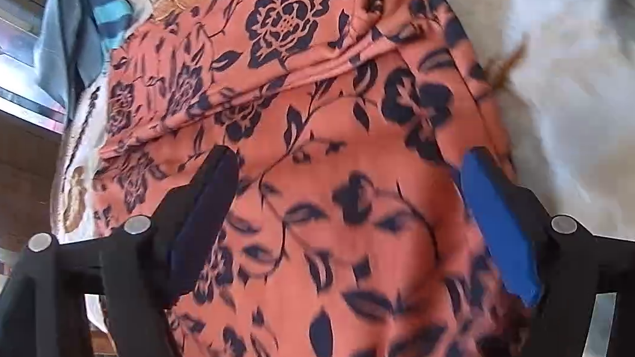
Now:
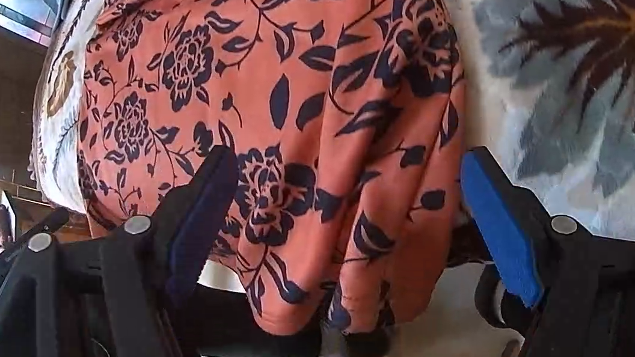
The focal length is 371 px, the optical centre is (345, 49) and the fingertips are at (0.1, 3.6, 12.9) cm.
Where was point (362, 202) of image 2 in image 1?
out of view
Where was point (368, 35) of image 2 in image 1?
[433, 301]
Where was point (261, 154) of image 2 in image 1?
out of view
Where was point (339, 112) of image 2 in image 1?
out of view
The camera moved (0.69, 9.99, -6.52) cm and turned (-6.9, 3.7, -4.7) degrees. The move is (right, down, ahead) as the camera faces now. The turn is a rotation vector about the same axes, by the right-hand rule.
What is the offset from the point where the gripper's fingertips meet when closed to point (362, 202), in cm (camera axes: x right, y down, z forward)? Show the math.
Match in image 1: out of view, so can't triangulate
Depth: about 16.7 cm
Right of the camera: about 0.8 cm
Down from the camera: about 7.3 cm
From the fingertips = (right, down, depth) - fingertips = (0.8, 7.3, 16.7) - (0.1, 3.6, 12.9) = (0.7, 3.7, 3.8) cm
Between the fingers? no
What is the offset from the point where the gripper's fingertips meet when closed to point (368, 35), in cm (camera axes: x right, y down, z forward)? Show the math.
Match in image 1: (433, 301)
Lens distortion: too large to triangulate
Depth: about 20.5 cm
Right of the camera = (x - centre x) * depth / focal length = (368 - 345) * 20.5 / 371 = 1.3 cm
Down from the camera = (y - centre y) * depth / focal length = (35 - 49) * 20.5 / 371 = -0.8 cm
From the fingertips = (right, down, depth) - fingertips = (1.3, -0.8, 20.5) - (0.1, 3.6, 12.9) = (1.2, -4.4, 7.6) cm
Between the fingers? no
